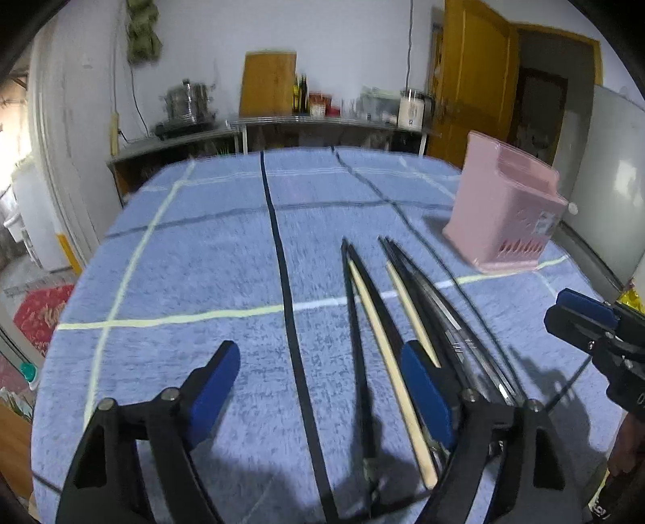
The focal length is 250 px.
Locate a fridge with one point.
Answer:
[605, 161]

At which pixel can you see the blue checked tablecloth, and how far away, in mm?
[201, 262], 221 mm

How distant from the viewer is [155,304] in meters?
0.178

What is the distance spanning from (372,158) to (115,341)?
56.4 cm

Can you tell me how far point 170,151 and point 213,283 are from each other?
4.151ft

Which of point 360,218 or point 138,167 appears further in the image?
point 138,167

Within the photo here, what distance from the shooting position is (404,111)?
1.100m

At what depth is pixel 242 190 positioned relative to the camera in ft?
1.145

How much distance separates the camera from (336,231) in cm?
27.3

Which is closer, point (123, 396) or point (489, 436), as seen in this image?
point (489, 436)

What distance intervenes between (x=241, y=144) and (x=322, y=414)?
1.220 metres

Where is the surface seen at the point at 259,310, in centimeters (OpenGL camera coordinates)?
(-4.6, -2.6, -18.6)

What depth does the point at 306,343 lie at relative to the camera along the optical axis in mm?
168

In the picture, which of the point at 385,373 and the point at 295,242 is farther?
the point at 295,242

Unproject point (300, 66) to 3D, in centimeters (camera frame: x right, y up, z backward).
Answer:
(-11.8, 131.3, -112.8)

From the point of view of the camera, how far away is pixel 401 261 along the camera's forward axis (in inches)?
9.49

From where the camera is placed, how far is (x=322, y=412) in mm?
132

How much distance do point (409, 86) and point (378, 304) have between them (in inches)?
74.88

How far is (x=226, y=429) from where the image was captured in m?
0.117
